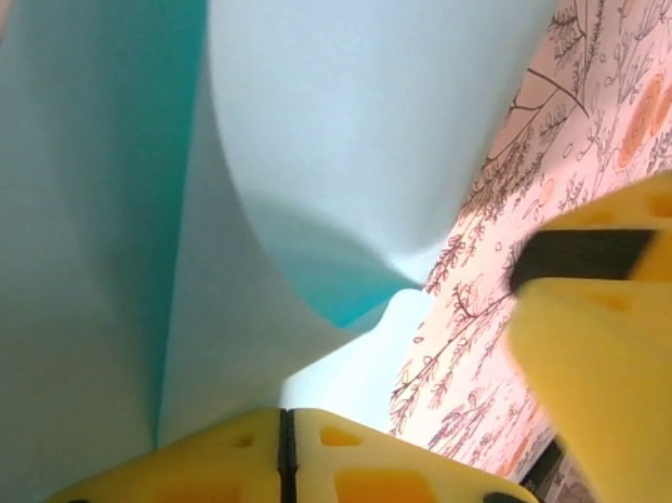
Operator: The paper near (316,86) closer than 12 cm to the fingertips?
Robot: yes
